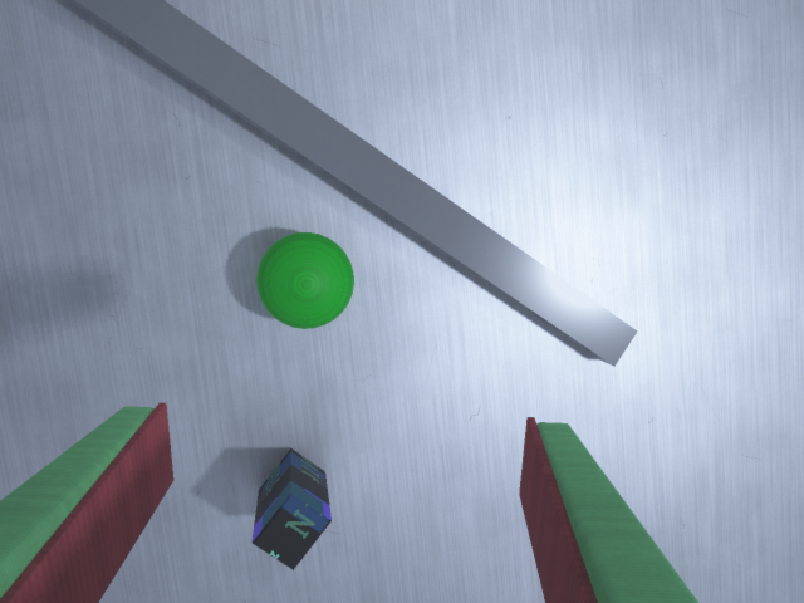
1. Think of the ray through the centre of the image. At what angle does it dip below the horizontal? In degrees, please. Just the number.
79
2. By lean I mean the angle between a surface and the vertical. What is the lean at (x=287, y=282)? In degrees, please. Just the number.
67
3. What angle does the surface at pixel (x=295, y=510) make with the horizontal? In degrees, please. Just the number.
0
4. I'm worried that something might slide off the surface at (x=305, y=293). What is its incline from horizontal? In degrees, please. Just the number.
10
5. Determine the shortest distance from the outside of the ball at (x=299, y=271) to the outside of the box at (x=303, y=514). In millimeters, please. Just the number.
58
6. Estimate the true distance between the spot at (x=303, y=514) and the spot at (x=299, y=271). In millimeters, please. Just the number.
92
